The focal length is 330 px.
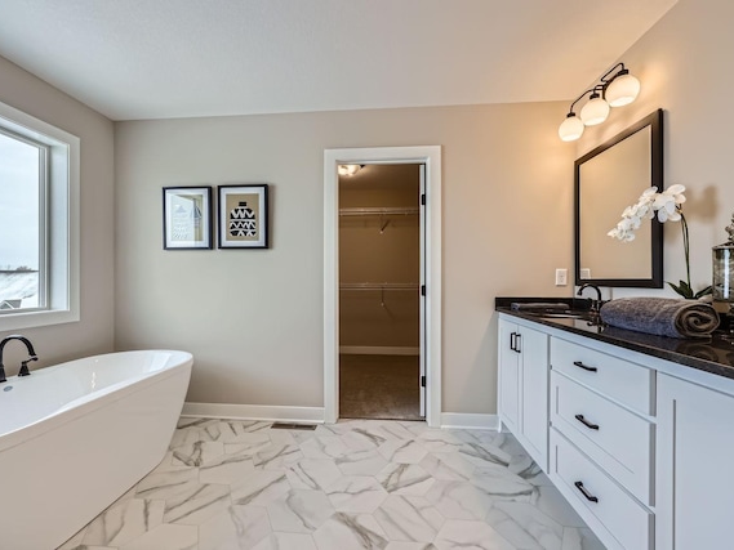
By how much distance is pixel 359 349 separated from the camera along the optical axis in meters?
4.81

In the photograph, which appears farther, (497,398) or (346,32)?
(497,398)

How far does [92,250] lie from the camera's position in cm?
239

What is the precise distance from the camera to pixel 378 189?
4652 mm

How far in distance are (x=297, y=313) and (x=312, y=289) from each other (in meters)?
0.22

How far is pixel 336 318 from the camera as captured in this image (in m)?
2.48

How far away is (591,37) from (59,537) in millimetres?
3378

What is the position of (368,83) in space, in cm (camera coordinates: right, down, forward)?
(0, -123, 213)

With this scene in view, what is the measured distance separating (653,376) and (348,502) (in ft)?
4.54

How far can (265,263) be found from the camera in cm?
252

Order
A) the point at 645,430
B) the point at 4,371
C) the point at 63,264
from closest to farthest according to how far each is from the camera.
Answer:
the point at 645,430 < the point at 4,371 < the point at 63,264

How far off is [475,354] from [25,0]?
122 inches

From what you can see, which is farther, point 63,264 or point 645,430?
point 63,264

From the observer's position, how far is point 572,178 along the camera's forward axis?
2380 mm

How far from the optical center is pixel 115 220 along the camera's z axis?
257 centimetres

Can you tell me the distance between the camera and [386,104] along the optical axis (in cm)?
240

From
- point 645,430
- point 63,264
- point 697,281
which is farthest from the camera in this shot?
point 63,264

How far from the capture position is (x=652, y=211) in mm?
1534

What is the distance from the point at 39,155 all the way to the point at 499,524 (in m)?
3.43

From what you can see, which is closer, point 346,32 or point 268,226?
point 346,32

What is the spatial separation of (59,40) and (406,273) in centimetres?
391

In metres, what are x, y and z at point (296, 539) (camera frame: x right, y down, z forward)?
(-0.30, 1.12, 1.39)

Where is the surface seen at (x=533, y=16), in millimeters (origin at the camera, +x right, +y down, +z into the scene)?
(784, -1230, 1602)
